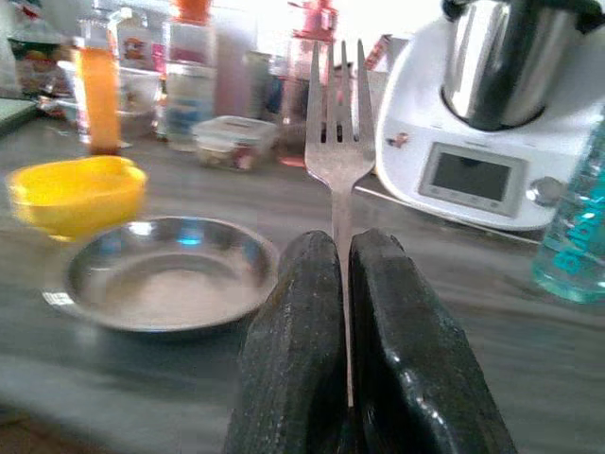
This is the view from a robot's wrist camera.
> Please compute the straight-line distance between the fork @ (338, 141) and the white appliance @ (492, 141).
approximately 0.477 metres
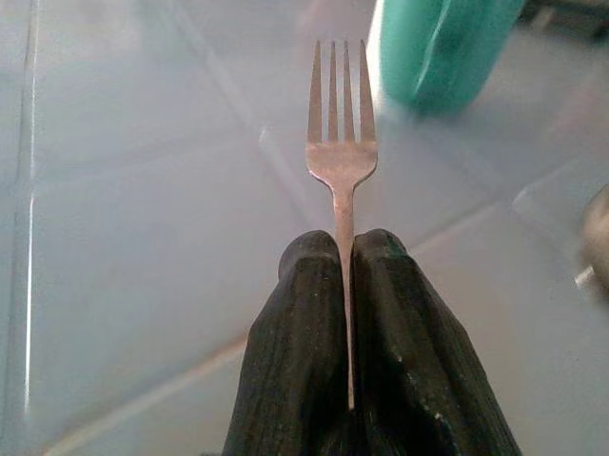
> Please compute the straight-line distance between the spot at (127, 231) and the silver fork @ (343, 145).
approximately 0.085 metres
